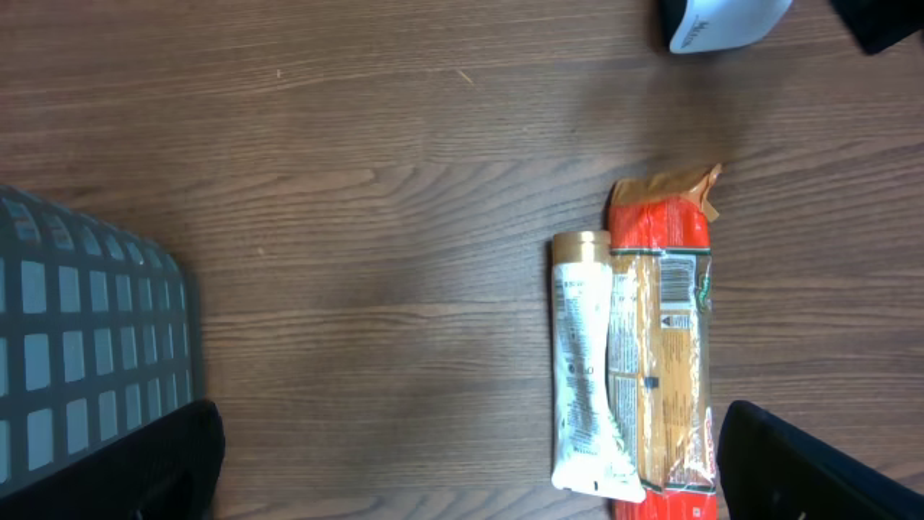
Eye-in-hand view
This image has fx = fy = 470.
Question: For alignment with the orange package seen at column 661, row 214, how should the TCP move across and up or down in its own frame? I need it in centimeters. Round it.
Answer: right by 16 centimeters; down by 6 centimeters

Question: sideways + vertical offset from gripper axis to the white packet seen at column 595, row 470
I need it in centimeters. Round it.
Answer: right by 10 centimeters; down by 23 centimeters

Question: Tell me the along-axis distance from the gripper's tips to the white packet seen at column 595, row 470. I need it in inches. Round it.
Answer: roughly 7 inches

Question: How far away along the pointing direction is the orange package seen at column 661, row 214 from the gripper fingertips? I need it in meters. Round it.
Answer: roughly 0.28 meters

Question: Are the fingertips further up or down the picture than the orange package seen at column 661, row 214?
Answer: down

